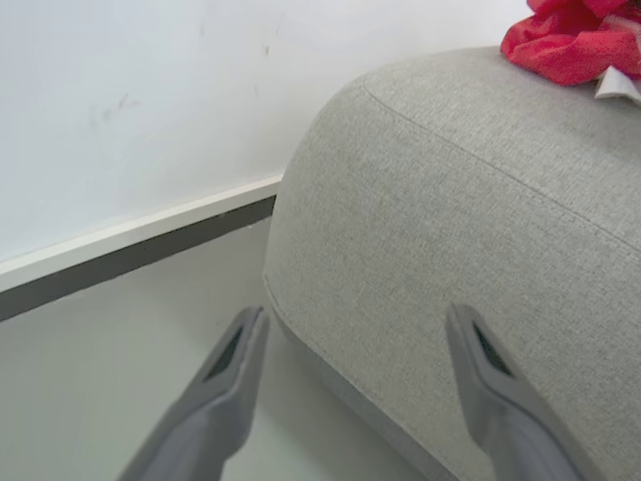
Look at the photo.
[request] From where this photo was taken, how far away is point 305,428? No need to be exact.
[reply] About 0.46 m.
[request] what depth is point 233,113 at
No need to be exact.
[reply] Around 0.59 m.
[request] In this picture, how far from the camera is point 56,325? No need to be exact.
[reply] Roughly 0.50 m from the viewpoint.
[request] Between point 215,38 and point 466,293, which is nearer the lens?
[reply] Pretty sure it's point 466,293.
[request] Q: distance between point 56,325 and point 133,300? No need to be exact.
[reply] Somewhere around 0.09 m.
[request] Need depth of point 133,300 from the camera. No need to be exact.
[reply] 0.56 m.
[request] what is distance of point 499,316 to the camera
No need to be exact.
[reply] Approximately 0.27 m.
